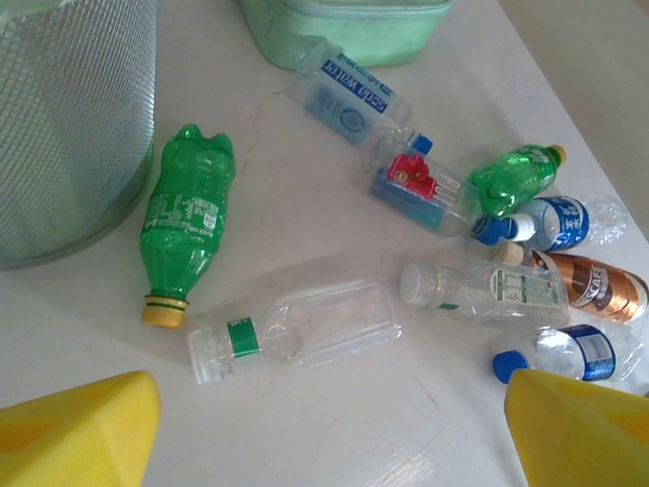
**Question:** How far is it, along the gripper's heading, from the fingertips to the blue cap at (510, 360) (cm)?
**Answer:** Roughly 22.6 cm.

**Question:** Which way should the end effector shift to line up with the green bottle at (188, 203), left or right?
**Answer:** Going by the photo, left.

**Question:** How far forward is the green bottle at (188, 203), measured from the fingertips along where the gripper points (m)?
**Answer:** Roughly 0.210 m ahead of the tips.

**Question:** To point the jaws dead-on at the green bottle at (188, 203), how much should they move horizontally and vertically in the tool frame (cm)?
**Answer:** Move 10.5 cm to the left and 3.0 cm down.

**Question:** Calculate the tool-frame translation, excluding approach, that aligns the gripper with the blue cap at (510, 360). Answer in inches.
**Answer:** The alignment correction needed for the blue cap at (510, 360) in the gripper frame is 6.9 in to the right and 7.6 in down.

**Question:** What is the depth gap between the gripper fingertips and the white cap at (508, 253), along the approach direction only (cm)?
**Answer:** About 31.3 cm along the axis.

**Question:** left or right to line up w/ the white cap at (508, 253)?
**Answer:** The white cap at (508, 253)? right.

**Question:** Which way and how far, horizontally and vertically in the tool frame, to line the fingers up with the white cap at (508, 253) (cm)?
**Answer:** In the tool frame, pointing the fingers straight at the white cap at (508, 253) calls for a shift of 19.4 cm to the right and 12.3 cm down.

